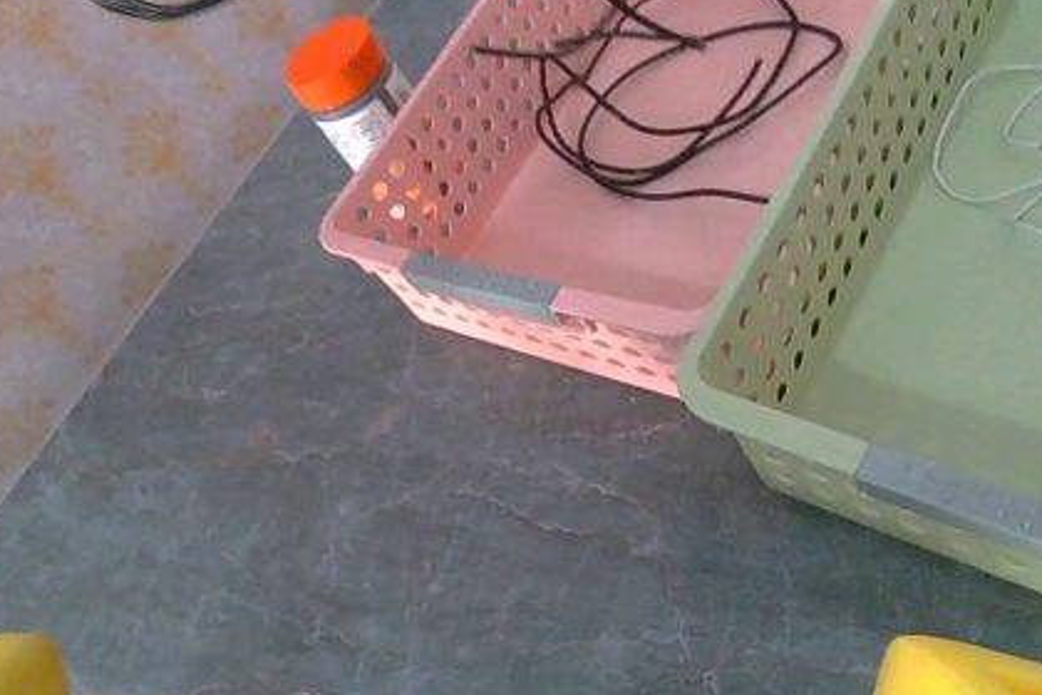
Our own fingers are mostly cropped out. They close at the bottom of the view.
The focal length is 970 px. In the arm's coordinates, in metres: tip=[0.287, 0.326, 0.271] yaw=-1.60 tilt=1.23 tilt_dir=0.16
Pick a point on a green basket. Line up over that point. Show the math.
Green basket: at (886, 363)
Going straight down, the gripper lands: below the image
Offset right in the image ≈ 0.048 m
Offset up in the image ≈ 0.193 m
Image right, in the arm's axes = (cos(yaw), sin(yaw)) = (cos(-1.60), sin(-1.60)) = (-0.029, -1.000)
Image up, in the arm's axes = (-sin(yaw), cos(yaw)) = (1.000, -0.029)
Move = offset right × image right + offset up × image up = 0.048 × (-0.029, -1.000) + 0.193 × (1.000, -0.029) = (0.192, -0.054) m
New position = tip + move = (0.287, 0.326) + (0.192, -0.054) = (0.479, 0.272) m
Length of the move = √(0.192² + (-0.054)²) = 0.199 m
Lined up before moving (within 0.02 m)? 0.199 ≥ 0.02, so no
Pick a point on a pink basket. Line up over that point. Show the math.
Pink basket: at (489, 237)
Going straight down, the gripper lands: below the image
Offset right in the image ≈ -0.114 m
Offset up in the image ≈ 0.337 m
Image right, in the arm's axes = (cos(yaw), sin(yaw)) = (cos(-1.60), sin(-1.60)) = (-0.029, -1.000)
Image up, in the arm's axes = (-sin(yaw), cos(yaw)) = (1.000, -0.029)
Move = offset right × image right + offset up × image up = -0.114 × (-0.029, -1.000) + 0.337 × (1.000, -0.029) = (0.340, 0.104) m
New position = tip + move = (0.287, 0.326) + (0.340, 0.104) = (0.627, 0.430) m
Length of the move = √(0.340² + 0.104²) = 0.356 m
Lined up before moving (within 0.02 m)? 0.356 ≥ 0.02, so no
